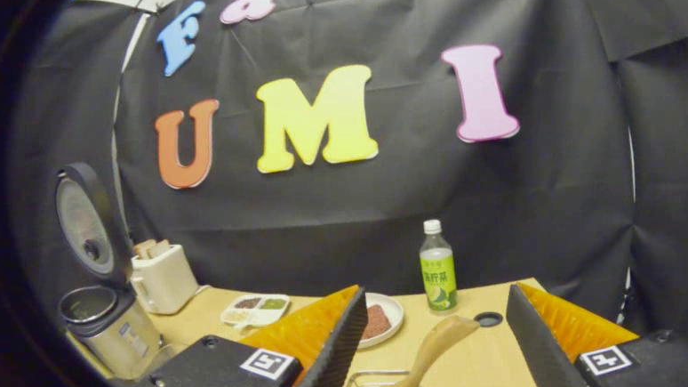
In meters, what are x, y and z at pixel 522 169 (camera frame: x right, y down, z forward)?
(0.454, -0.068, 0.627)

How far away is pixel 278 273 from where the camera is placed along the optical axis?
2.636 ft

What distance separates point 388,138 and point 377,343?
1.783ft

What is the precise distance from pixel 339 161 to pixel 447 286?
44.6cm

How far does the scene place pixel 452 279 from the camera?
504mm

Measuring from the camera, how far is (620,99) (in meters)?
0.477

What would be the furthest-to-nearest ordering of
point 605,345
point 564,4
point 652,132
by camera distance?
point 564,4 > point 652,132 > point 605,345

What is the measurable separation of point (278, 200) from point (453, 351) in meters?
0.609

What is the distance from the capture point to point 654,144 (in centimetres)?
38.9

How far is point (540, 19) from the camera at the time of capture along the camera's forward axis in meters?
0.541

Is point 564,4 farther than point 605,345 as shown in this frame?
Yes

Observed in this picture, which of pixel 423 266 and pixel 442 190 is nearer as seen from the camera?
pixel 423 266

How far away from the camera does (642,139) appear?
0.433 metres

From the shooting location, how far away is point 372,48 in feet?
2.386

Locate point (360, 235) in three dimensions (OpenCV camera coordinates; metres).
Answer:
(0.040, 0.123, 0.736)

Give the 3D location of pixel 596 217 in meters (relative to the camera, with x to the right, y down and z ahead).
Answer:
(0.691, 0.091, 0.561)

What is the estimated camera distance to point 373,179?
72.6cm

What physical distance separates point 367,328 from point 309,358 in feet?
1.520

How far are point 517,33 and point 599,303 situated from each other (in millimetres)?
1015

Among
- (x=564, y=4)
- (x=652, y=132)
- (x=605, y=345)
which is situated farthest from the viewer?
(x=564, y=4)

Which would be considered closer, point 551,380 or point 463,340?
point 551,380

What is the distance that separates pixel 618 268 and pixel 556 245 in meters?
0.274

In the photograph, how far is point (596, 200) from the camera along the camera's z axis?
556 mm
